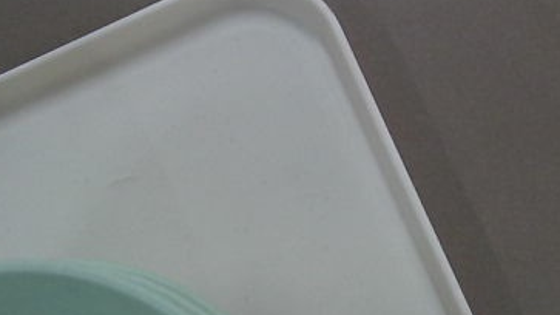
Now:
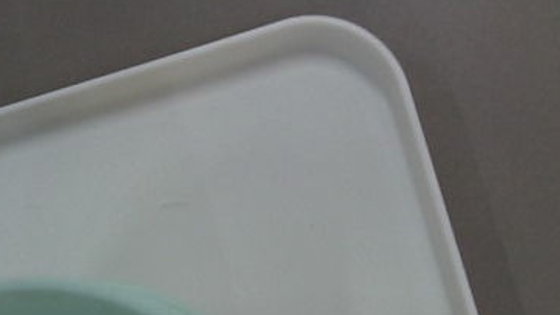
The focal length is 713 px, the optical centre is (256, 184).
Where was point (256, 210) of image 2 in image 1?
[208, 174]
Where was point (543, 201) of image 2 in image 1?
[491, 124]
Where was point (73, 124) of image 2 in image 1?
[10, 113]
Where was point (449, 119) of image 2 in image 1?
[388, 56]
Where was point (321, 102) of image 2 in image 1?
[258, 56]
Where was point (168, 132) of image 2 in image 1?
[109, 107]
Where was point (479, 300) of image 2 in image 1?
[441, 231]
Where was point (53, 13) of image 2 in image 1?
out of view
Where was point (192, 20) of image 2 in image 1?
out of view
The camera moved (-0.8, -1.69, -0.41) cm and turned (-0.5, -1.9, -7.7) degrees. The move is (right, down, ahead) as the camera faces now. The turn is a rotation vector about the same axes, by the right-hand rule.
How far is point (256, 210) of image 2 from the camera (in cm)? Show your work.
In image 1: (208, 174)
Lens distortion: small
Corrected for the turn = (208, 174) rotated by (0.5, 1.9, 7.7) degrees = (234, 163)
Parallax in y = 163 - 210 = -47 px
Pixels from centre = 163 - 184 = -21 px
Depth = (focal length × move down - pixels from centre × move ahead) / parallax = (713 × (-1.69) - (-21) × (-0.41)) / (-47) = (-1204.97 - 8.61) / (-47) = -1213.58 / (-47) = 25.8 cm
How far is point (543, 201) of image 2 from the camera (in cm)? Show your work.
In image 1: (491, 124)
Lens distortion: small
Corrected for the turn = (491, 124) rotated by (0.5, 1.9, 7.7) degrees = (524, 151)
Parallax in y = 151 - 201 = -50 px
Pixels from centre = 151 - 184 = -33 px
Depth = (focal length × move down - pixels from centre × move ahead) / parallax = (713 × (-1.69) - (-33) × (-0.41)) / (-50) = (-1204.97 - 13.53) / (-50) = -1218.5 / (-50) = 24.4 cm
